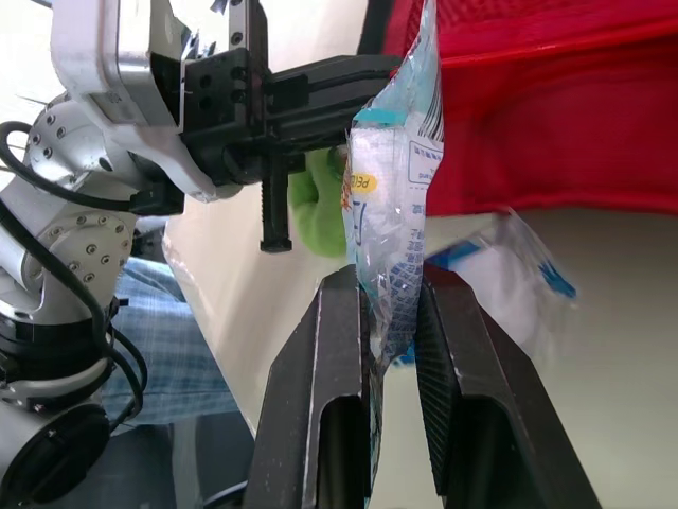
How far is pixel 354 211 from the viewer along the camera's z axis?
0.255 ft

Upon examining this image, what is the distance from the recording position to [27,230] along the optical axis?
0.652ft

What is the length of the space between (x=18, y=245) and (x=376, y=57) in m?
0.194

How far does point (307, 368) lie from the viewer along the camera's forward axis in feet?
0.205

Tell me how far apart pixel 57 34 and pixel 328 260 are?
14.5 cm

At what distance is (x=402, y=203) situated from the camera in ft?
0.248

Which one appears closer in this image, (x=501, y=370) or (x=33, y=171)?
(x=501, y=370)

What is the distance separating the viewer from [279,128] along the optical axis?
0.560ft

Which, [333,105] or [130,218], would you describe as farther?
[130,218]

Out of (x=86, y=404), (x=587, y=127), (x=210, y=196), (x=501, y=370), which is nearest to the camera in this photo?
(x=501, y=370)

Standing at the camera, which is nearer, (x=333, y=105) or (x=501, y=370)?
(x=501, y=370)

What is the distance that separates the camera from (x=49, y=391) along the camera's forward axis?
0.776ft

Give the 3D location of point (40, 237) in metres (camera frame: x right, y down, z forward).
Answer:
(-0.148, -0.009, 0.201)

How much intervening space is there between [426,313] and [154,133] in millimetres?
133

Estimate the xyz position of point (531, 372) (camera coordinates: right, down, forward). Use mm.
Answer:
(30, 18, 63)

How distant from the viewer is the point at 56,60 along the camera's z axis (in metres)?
0.124

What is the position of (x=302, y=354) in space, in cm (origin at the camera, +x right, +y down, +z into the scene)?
(-0.6, 1.6, 6.5)

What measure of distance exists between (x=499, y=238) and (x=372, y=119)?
0.075 m

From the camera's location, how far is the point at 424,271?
0.270 ft

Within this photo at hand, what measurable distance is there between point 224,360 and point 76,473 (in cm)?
11.8

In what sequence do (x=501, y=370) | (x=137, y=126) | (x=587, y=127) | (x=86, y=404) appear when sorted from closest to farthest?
(x=501, y=370)
(x=587, y=127)
(x=137, y=126)
(x=86, y=404)

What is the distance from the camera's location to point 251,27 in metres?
0.167

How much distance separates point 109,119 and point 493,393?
15.1cm
